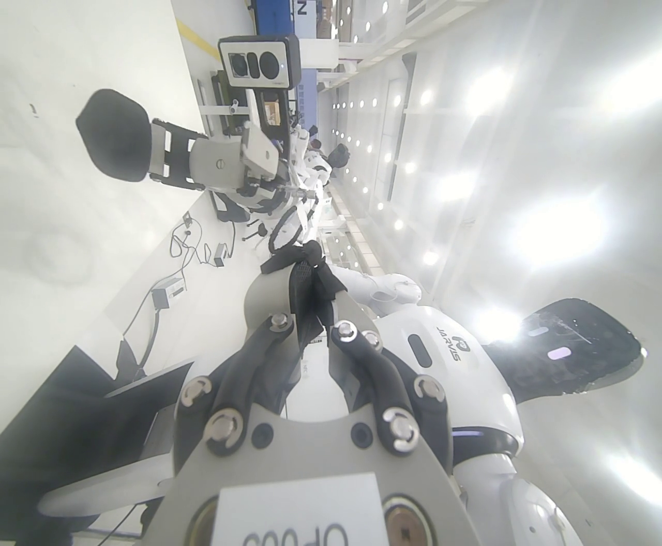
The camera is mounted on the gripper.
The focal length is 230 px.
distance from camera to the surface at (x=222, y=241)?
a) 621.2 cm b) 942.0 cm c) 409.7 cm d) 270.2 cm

d

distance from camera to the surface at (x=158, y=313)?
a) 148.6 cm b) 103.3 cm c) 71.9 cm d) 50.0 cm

a

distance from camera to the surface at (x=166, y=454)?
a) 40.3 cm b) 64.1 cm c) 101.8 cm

a

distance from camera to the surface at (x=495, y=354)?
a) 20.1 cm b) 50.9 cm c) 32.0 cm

b

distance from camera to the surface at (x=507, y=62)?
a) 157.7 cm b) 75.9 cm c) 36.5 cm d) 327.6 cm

d

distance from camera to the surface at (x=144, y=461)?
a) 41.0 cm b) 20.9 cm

a

